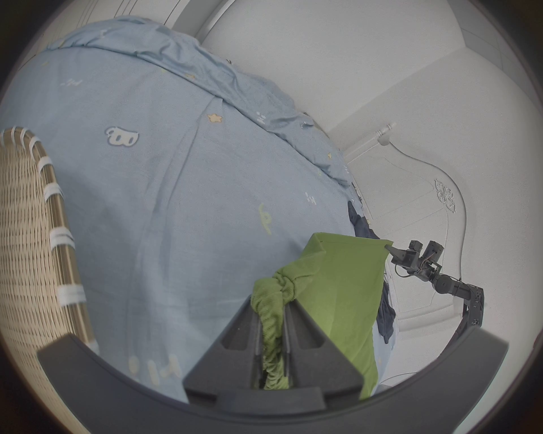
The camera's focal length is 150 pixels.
- Guess how far the spot at (236,165) is from the lens. Reply in plain English.
- Depth: 24.5 cm.
- Give me the depth of the spot at (378,125). Reply in plain English.
- Its depth is about 101.2 cm.
- Is the spot at (209,249) farther from the camera than the spot at (267,250), or is it the other way around? Reply in plain English.
- The spot at (267,250).
- Measure the spot at (341,165) to the spot at (209,249), straight line. Reply in plain English.
- Somewhere around 76.3 cm.
- I'd like to know which is nearer the camera: the spot at (244,194) or the spot at (308,142). Reply in plain English.
- Should be the spot at (244,194).
